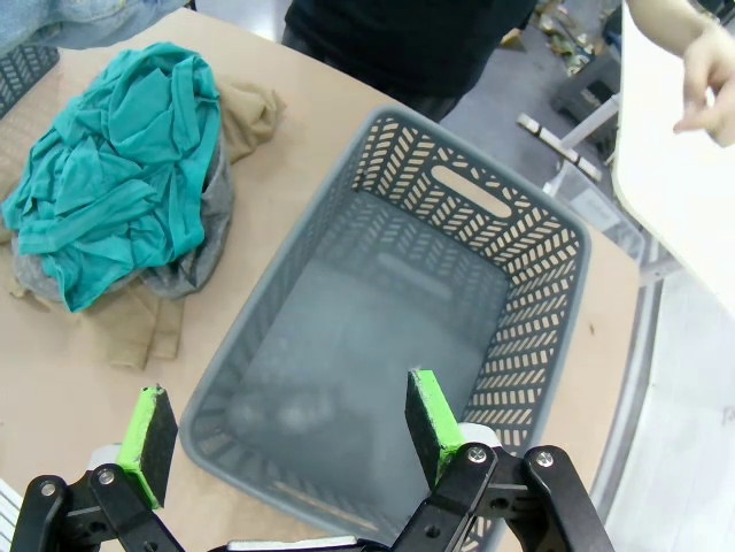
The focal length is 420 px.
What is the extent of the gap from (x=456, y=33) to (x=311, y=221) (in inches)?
15.16

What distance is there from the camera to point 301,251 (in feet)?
1.044

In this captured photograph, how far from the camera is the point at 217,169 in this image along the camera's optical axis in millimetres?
349

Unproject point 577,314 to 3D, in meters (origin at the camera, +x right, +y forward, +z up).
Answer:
(0.169, 0.309, -0.023)

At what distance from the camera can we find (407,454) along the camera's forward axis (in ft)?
1.194

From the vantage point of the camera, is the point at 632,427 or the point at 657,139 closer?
the point at 657,139

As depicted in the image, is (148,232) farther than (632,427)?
No

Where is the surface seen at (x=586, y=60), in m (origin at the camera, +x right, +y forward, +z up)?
(1.382, 2.113, 1.423)

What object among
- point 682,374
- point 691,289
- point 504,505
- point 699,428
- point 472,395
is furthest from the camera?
point 691,289

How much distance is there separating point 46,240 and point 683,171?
101.4 cm

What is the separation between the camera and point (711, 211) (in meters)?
0.656

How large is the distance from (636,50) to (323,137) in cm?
92.3

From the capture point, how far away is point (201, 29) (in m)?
0.450

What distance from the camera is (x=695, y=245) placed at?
599mm

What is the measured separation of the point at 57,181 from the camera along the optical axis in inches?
11.15

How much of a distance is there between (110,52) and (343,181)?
393 mm

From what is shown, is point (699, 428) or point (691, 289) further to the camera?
point (691, 289)

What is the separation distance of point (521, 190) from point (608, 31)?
6.432 ft

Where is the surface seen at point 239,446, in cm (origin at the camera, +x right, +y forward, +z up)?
(-10.7, 32.1, -13.5)

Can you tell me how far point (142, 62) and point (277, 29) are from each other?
1621mm

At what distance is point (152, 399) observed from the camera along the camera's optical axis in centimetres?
11.7

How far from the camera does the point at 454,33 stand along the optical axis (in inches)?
19.05

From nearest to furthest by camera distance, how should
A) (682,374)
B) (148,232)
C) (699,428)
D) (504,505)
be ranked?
(504,505) → (148,232) → (699,428) → (682,374)
